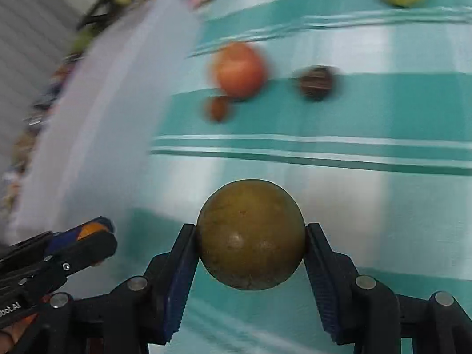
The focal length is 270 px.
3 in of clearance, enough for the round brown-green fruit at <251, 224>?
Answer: yep
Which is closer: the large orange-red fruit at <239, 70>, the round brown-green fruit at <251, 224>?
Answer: round brown-green fruit
